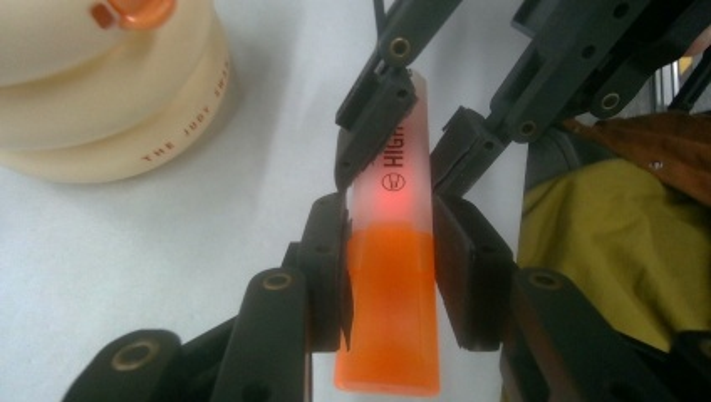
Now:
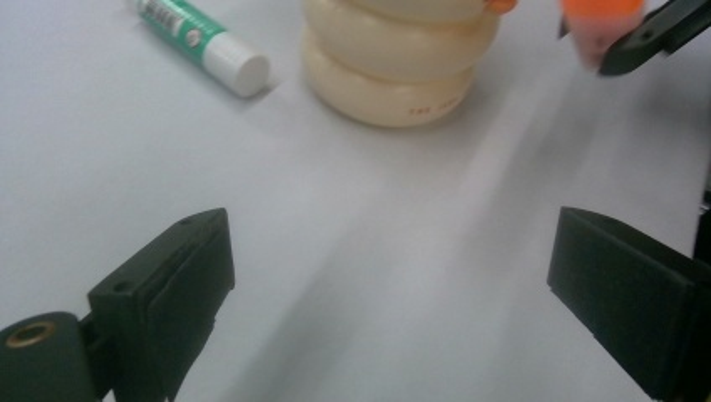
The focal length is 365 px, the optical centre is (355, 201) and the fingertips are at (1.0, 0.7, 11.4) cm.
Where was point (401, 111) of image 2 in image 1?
[134, 162]
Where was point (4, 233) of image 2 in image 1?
out of view
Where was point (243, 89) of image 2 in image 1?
out of view
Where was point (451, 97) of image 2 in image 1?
[199, 111]
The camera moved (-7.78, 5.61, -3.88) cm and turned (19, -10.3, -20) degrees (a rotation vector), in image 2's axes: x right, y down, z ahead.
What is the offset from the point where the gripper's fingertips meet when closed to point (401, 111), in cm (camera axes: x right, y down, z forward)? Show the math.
Same point in image 1: (134, 162)
Lens distortion: small
Corrected for the turn = (134, 162) rotated by (-19, 10.3, 20) degrees = (220, 224)
Shift in x = 220 - 401 = -181 px
Pixels from centre = 220 - 355 = -135 px
Depth = (focal length * move right - pixels from centre * move ahead) / shift = (365 * (-7.78) - (-135) * (-3.88)) / (-181) = (-2839.7 - 523.8) / (-181) = -3363.5 / (-181) = 18.6 cm
Right of the camera = (x - centre x) * depth / focal length = (401 - 355) * 18.6 / 365 = 2.3 cm
Down from the camera = (y - centre y) * depth / focal length = (111 - 201) * 18.6 / 365 = -4.6 cm
Offset = (right, down, depth) - fingertips = (2.3, -4.6, 18.6) - (1.0, 0.7, 11.4) = (1.3, -5.3, 7.2) cm
Between the fingers? no
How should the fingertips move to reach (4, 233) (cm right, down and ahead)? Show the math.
Same point in image 1: out of view, so can't triangulate
Estimated depth: about 15.0 cm
Right of the camera: about -14.6 cm
Down from the camera: about 1.3 cm
Offset = (right, down, depth) - fingertips = (-14.6, 1.3, 15.0) - (1.0, 0.7, 11.4) = (-15.6, 0.6, 3.6) cm
Between the fingers? no
